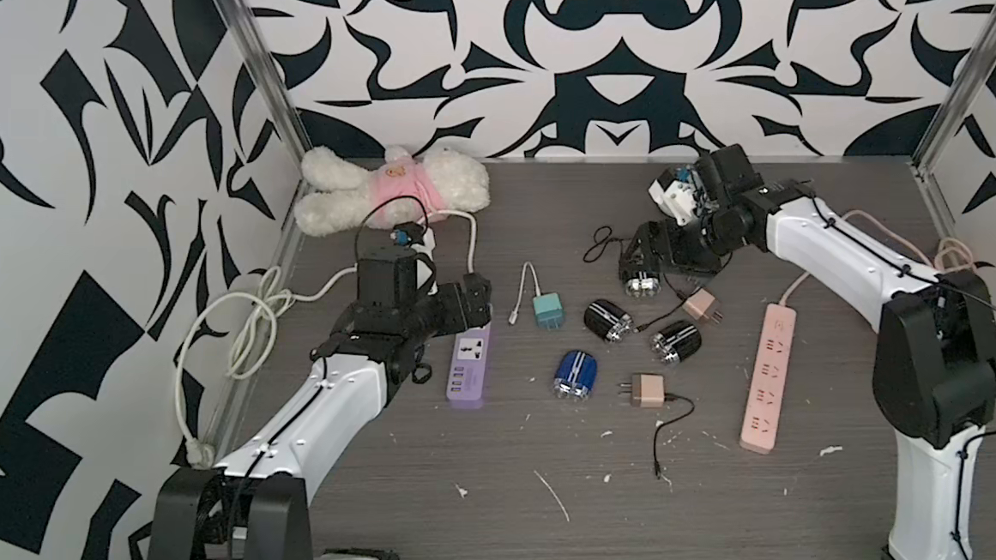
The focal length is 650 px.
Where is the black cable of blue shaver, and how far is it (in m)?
(670, 395), 0.917 m
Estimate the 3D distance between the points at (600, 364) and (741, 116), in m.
0.541
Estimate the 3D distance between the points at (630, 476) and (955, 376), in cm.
45.3
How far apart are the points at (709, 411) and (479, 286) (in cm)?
37.1
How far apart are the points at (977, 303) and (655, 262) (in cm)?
38.8
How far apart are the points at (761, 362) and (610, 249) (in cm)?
28.8
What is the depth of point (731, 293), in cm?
101.8
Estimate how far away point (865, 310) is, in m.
0.596
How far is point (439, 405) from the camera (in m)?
0.919
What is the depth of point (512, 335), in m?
0.984
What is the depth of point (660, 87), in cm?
114.1
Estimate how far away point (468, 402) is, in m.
0.910
